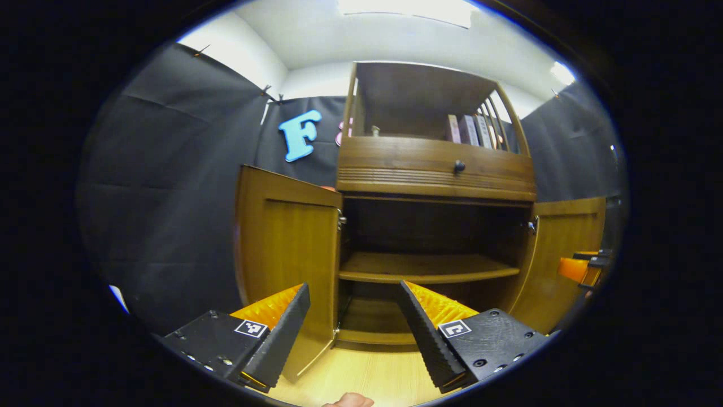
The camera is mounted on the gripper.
true distance the point at (324, 90) to the point at (469, 235): 1734 millimetres
which farther the point at (270, 81) or the point at (220, 161): the point at (270, 81)
the point at (352, 163) depth (from camera): 397 millimetres
depth excess of the point at (431, 233) over the point at (436, 307): 610 millimetres
the point at (324, 90) camera distance: 1346 millimetres
depth to the point at (469, 235): 670 millimetres
